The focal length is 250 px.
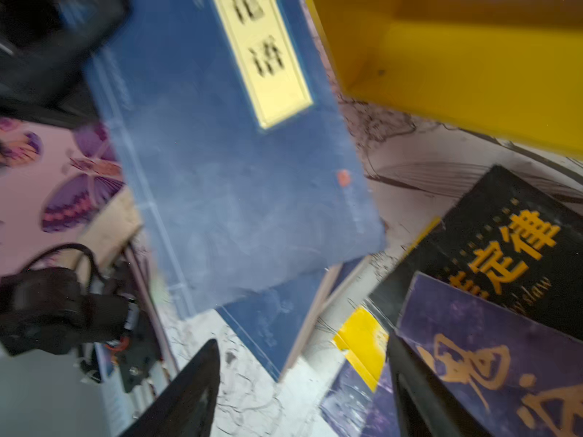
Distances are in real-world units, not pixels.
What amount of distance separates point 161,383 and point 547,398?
0.398 metres

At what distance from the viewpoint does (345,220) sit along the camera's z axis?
133 millimetres

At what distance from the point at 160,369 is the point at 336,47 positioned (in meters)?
0.453

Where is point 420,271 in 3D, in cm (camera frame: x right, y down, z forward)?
(10.4, 4.0, 19.4)

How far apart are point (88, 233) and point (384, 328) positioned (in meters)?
0.630

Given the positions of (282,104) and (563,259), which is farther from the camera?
(563,259)

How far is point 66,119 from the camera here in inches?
6.98

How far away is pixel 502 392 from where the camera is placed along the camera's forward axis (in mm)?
135

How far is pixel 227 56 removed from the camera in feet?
0.436

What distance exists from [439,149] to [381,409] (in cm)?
23.8

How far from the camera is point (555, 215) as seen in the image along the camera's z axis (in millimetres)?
158

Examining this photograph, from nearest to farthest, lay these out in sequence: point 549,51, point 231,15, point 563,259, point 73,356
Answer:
point 231,15, point 563,259, point 549,51, point 73,356

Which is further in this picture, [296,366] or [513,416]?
[296,366]

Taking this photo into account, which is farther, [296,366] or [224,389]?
[224,389]

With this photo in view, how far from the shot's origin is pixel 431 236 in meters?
0.194

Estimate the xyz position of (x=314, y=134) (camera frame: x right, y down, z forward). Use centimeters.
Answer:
(1.3, -4.2, 13.2)

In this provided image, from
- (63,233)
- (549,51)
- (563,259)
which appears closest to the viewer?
(563,259)

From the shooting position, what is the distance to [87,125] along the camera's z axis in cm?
19.5

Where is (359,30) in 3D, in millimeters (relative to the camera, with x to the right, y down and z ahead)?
(84, -217, 295)

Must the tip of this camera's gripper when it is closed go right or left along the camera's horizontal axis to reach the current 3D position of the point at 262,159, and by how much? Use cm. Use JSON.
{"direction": "left", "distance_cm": 1.9}

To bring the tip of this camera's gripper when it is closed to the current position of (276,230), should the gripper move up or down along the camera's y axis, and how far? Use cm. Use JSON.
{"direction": "up", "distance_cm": 4.2}

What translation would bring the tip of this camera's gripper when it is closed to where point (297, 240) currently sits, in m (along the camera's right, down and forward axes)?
(0.000, -0.036, 0.047)

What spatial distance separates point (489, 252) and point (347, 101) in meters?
0.253

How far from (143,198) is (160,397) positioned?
11.3 centimetres

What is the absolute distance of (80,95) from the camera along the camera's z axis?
6.55 inches

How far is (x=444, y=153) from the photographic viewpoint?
0.256 m

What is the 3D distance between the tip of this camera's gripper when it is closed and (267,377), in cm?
21.7
